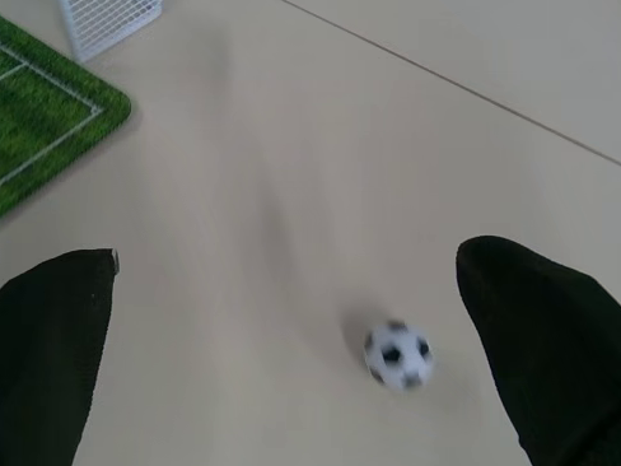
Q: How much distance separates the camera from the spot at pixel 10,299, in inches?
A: approx. 2.7 in
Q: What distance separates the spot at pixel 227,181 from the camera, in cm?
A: approx. 22.6 cm
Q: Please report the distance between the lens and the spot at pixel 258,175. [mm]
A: approx. 231 mm
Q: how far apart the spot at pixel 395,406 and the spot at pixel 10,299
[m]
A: approx. 0.135 m
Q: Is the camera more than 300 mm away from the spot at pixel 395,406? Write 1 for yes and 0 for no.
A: 0
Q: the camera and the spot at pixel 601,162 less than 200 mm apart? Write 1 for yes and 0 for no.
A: 0
